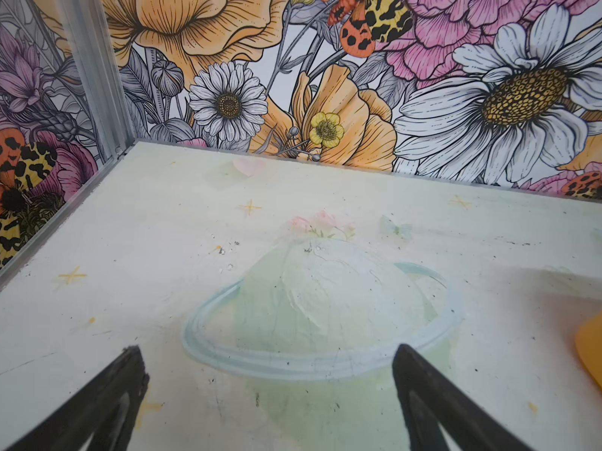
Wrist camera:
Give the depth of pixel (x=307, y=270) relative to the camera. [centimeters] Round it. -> 28 centimeters.
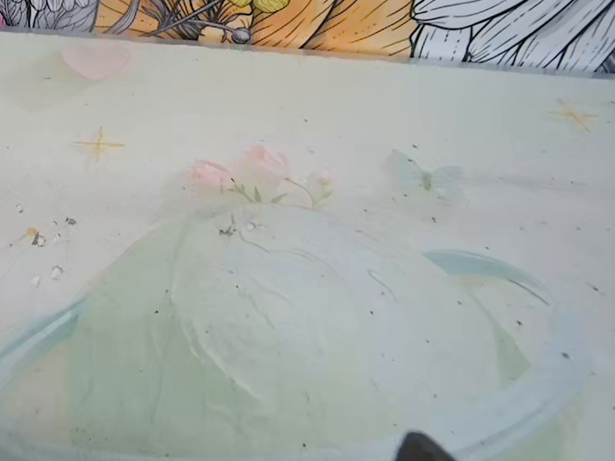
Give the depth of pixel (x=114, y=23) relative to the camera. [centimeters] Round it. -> 43 centimeters.
